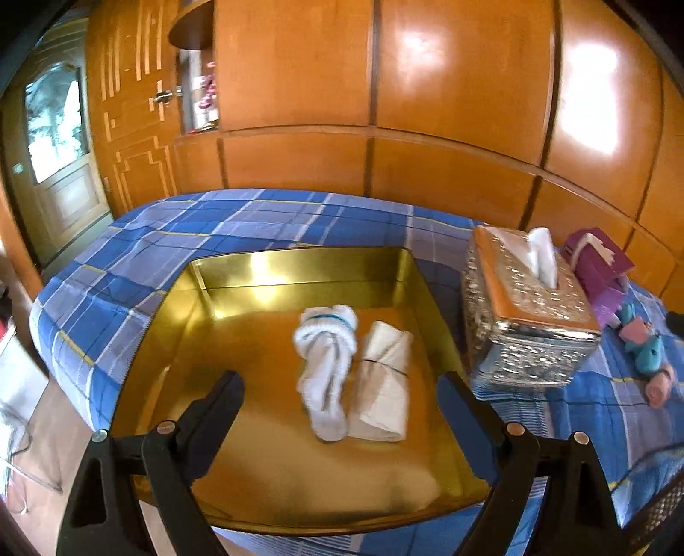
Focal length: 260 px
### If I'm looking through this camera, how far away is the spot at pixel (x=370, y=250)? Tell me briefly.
Around 304 mm.

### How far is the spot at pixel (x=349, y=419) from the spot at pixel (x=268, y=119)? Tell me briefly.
Estimated: 598 mm.

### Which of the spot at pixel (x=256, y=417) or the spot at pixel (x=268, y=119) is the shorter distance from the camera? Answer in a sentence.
The nearer one is the spot at pixel (x=256, y=417).

